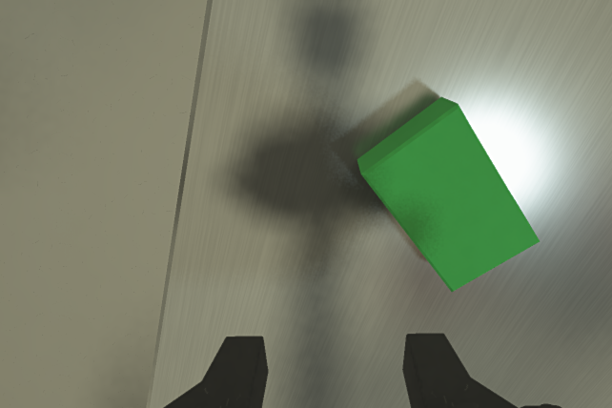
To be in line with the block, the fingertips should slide 3.1 centimetres to the right.
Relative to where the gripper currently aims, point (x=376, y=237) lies 1.5 centimetres to the right and 0.6 centimetres up.
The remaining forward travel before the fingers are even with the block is 3.1 centimetres.
